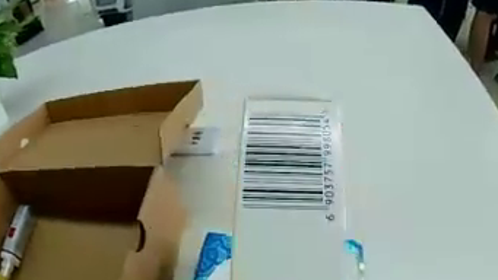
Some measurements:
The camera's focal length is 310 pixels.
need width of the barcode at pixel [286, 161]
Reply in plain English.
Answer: To grasp the barcode at pixel [286, 161], the gripper must open about 24 millimetres.
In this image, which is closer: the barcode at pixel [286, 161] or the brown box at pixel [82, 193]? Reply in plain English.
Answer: From the camera's viewpoint, the closer of the barcode at pixel [286, 161] and the brown box at pixel [82, 193] is the barcode.
